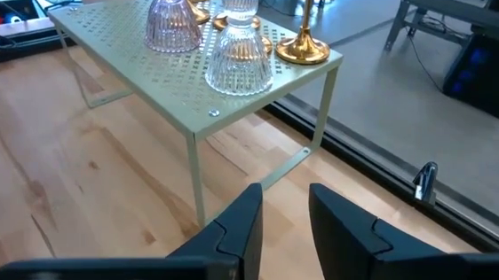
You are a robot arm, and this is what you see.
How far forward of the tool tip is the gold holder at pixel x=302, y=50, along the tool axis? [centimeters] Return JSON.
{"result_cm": 25.6}
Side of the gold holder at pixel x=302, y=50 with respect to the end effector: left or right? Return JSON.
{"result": "right"}
